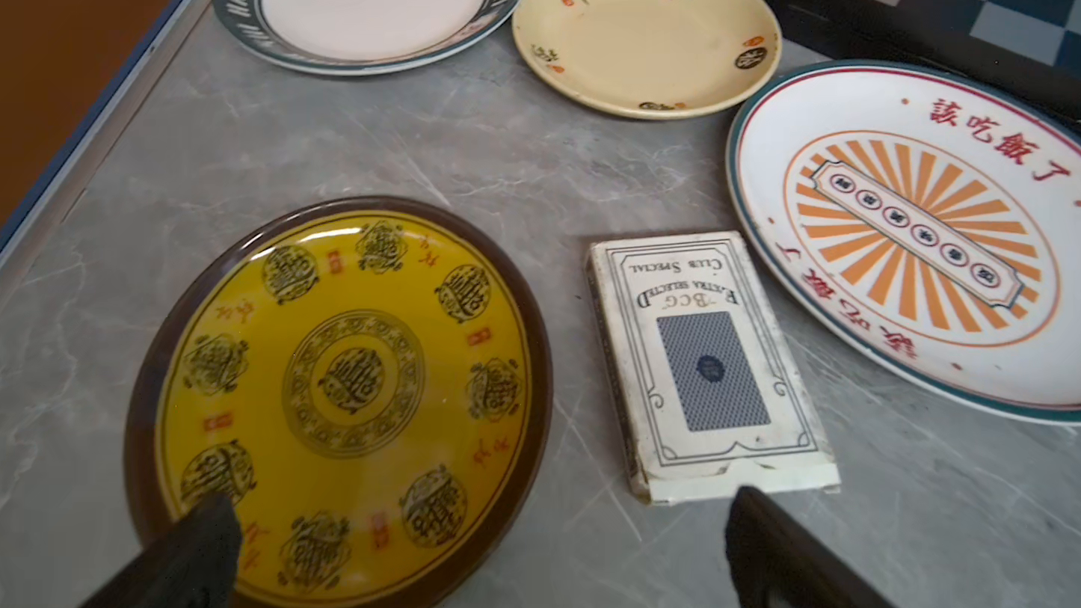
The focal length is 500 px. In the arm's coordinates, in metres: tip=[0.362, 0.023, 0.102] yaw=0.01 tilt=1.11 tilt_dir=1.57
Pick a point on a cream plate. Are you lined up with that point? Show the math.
Cream plate: pixel (644, 31)
Going straight down, the gripper lands at: (485, 560)
Offset right in the image ≈ 0.101 m
Offset up in the image ≈ 0.266 m
Image right, in the arm's axes = (cos(yaw), sin(yaw)) = (cos(0.01), sin(0.01)) = (1.000, 0.010)
Image up, in the arm's axes = (-sin(yaw), cos(yaw)) = (-0.010, 1.000)
Move = offset right × image right + offset up × image up = 0.101 × (1.000, 0.010) + 0.266 × (-0.010, 1.000) = (0.098, 0.267) m
Goal = tip + move = (0.362, 0.023) + (0.098, 0.267) = (0.460, 0.290) m
Length of the move = √(0.098² + 0.267²) = 0.284 m
Lined up (within 0.02 m)? 0.284 ≥ 0.02, so no
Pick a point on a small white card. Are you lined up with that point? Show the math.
Small white card: pixel (714, 405)
Going straight down, the gripper lands at: (485, 560)
Offset right in the image ≈ 0.077 m
Offset up in the image ≈ 0.041 m
Image right, in the arm's axes = (cos(yaw), sin(yaw)) = (cos(0.01), sin(0.01)) = (1.000, 0.010)
Image up, in the arm's axes = (-sin(yaw), cos(yaw)) = (-0.010, 1.000)
Move = offset right × image right + offset up × image up = 0.077 × (1.000, 0.010) + 0.041 × (-0.010, 1.000) = (0.077, 0.042) m
Goal = tip + move = (0.362, 0.023) + (0.077, 0.042) = (0.439, 0.065) m
Length of the move = √(0.077² + 0.042²) = 0.088 m
Lined up (within 0.02 m)? 0.088 ≥ 0.02, so no
